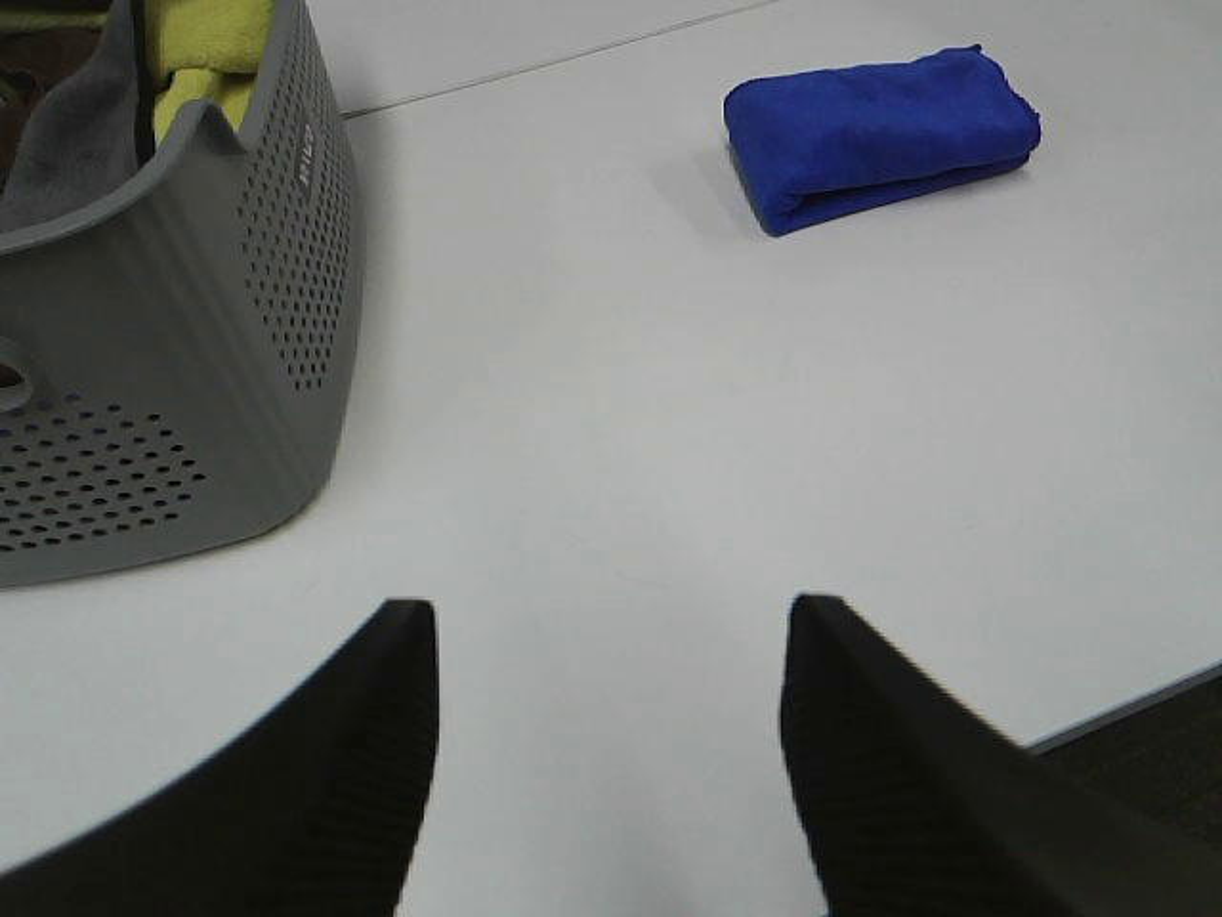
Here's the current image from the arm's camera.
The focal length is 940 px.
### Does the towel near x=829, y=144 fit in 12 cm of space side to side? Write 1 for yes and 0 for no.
1

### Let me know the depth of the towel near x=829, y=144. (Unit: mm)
536 mm.

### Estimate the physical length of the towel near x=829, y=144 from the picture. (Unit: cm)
16.0 cm.

